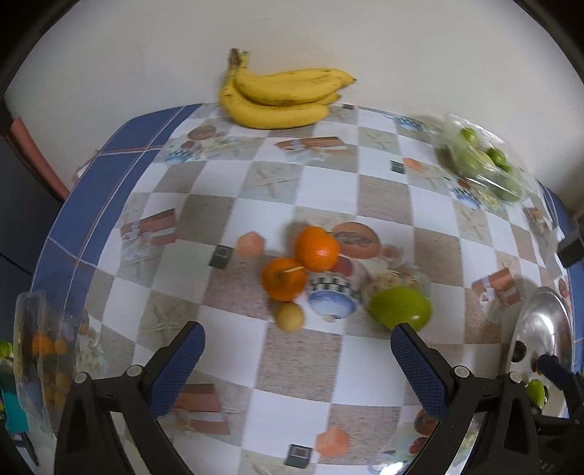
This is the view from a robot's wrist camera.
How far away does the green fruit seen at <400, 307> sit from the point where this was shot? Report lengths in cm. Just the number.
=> 16.1
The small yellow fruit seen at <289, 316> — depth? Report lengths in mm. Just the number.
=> 172
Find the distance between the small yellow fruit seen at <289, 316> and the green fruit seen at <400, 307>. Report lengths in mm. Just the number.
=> 88
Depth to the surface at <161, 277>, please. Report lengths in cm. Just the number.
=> 20.8
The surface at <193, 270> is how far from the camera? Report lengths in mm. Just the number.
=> 210
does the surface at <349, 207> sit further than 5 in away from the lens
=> Yes
